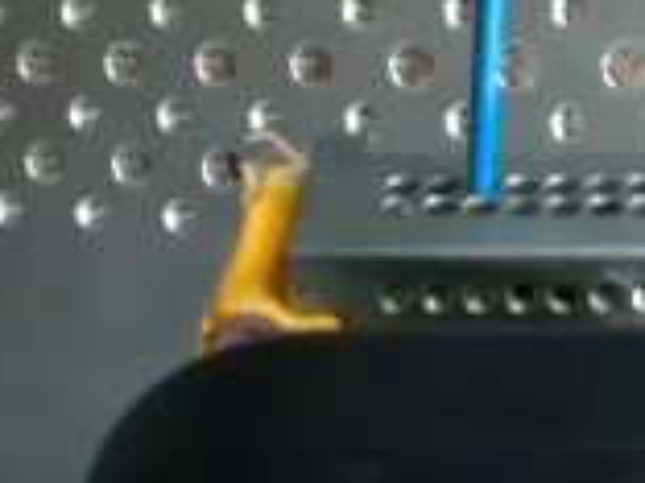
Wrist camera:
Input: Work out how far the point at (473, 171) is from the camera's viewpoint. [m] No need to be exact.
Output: 0.12 metres.
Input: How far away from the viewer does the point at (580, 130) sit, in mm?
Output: 220 millimetres.
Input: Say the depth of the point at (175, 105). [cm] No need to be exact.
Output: 25 centimetres.
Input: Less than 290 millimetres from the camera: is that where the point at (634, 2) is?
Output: Yes.
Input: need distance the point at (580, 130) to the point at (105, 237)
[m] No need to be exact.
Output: 0.10 metres.
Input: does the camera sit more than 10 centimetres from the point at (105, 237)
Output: Yes.
